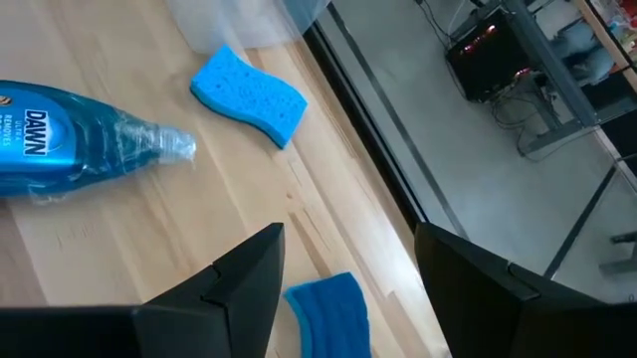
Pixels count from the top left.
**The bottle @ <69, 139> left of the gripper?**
Yes.

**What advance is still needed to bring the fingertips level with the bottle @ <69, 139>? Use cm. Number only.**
9.8

